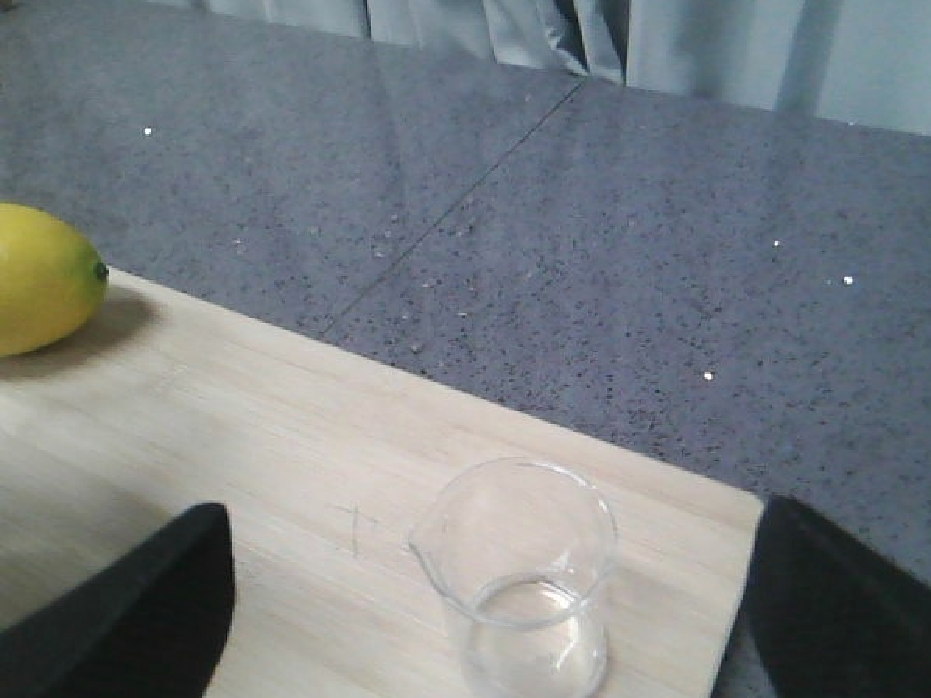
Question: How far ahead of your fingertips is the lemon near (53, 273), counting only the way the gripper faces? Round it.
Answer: Estimated 8 inches.

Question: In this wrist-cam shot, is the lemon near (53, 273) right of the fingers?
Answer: no

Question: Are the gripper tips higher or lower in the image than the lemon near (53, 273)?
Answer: In the image, the gripper tips appear lower than the lemon near (53, 273).

